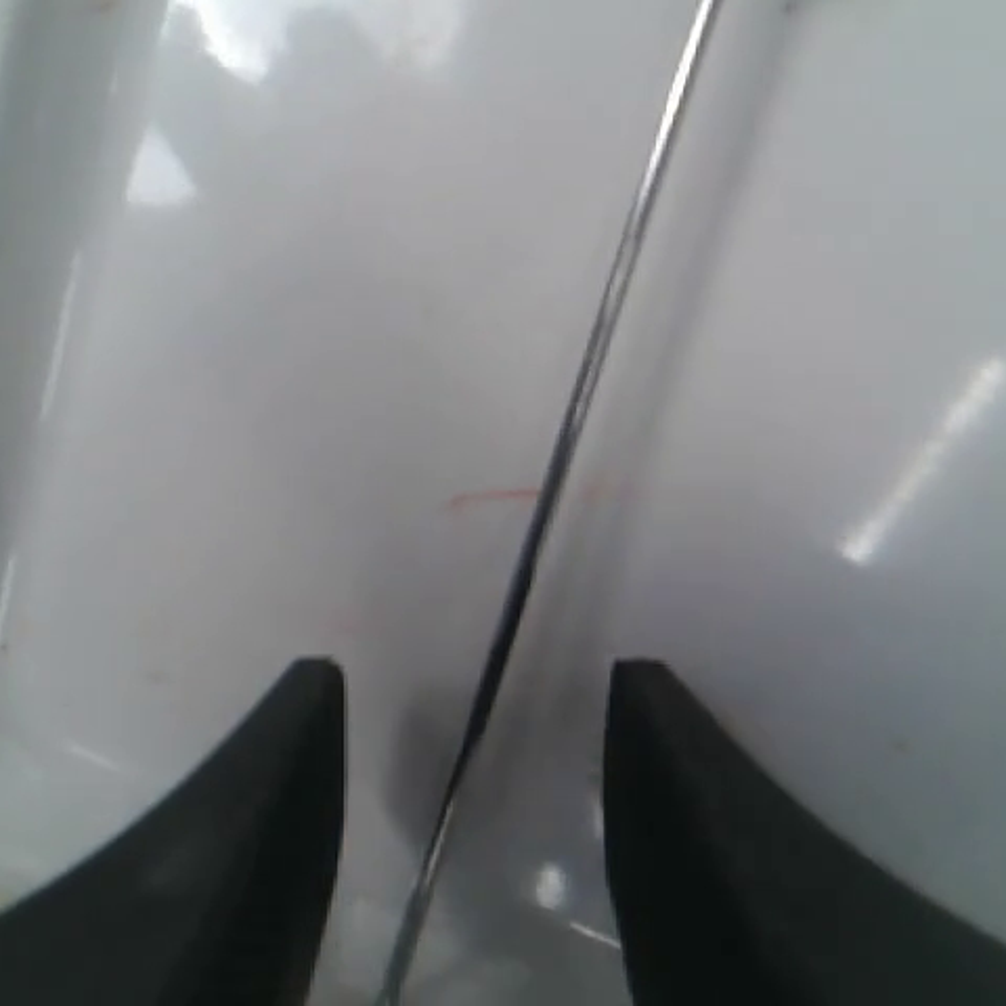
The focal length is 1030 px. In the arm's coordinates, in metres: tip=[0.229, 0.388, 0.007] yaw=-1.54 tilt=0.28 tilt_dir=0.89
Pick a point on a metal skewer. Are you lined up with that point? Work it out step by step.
Metal skewer: pixel (650, 183)
Going straight down, the gripper lands at: (494, 700)
Error right in the image ≈ 0.016 m
Error up in the image ≈ 0.063 m
Image right, in the arm's axes = (cos(yaw), sin(yaw)) = (cos(-1.54), sin(-1.54)) = (0.031, -1.000)
Image up, in the arm's axes = (-sin(yaw), cos(yaw)) = (1.000, 0.031)
Move = error right · image right + error up · image up = 0.016 · (0.031, -1.000) + 0.063 · (1.000, 0.031) = (0.063, -0.014) m
Target = tip + move = (0.229, 0.388) + (0.063, -0.014) = (0.292, 0.374) m
Length of the move = √(0.063² + (-0.014)²) = 0.065 m
Lined up (within 0.02 m)? 0.065 ≥ 0.02, so no
